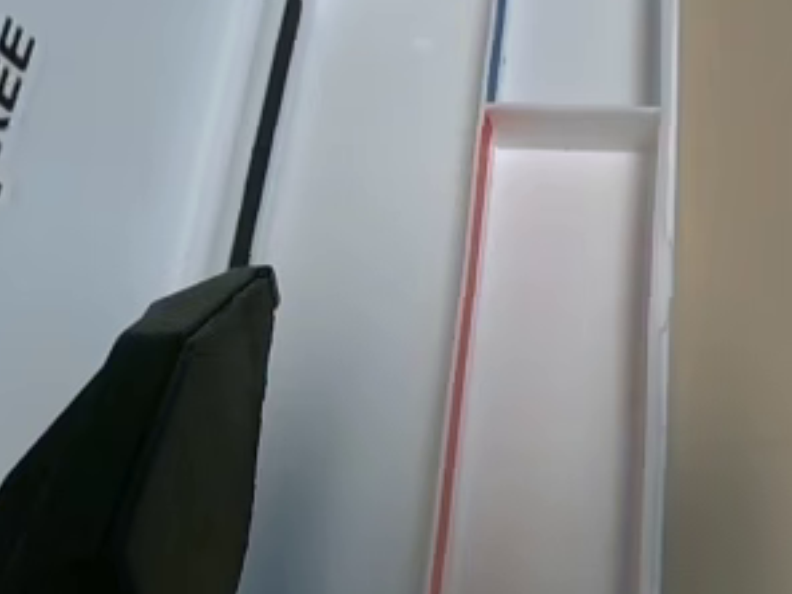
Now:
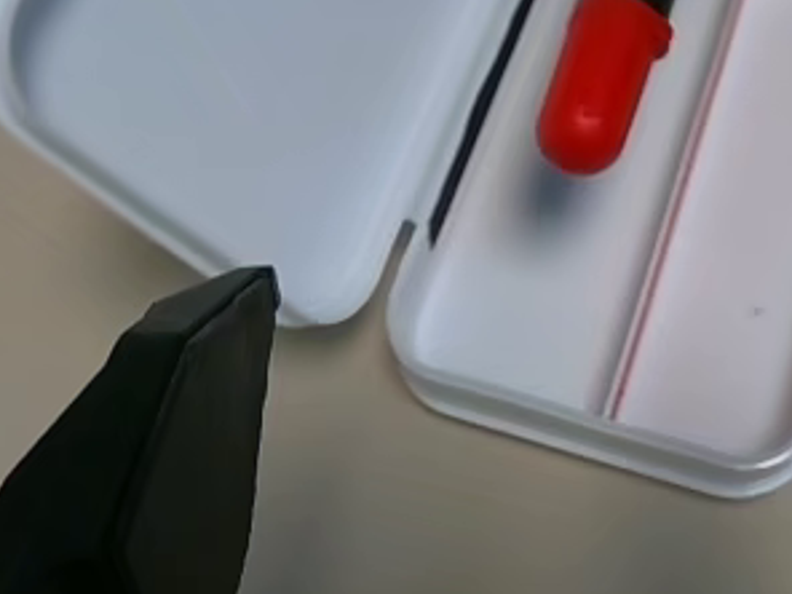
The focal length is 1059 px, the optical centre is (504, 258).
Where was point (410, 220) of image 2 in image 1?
hidden
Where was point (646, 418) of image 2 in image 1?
out of view
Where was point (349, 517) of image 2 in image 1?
out of view
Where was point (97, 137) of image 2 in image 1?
out of view
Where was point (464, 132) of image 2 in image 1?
hidden
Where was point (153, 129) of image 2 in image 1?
out of view
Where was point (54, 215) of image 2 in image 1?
out of view
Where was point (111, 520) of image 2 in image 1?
on the gripper
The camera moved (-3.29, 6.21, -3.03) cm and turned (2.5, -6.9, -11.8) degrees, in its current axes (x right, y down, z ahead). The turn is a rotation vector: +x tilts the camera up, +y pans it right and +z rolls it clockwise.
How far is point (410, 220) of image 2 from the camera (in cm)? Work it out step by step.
In image 1: hidden, so can't triangulate
Depth by eye ≈ 21.8 cm
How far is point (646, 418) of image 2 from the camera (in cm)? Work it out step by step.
In image 1: out of view, so can't triangulate
Depth by eye ≈ 20.1 cm
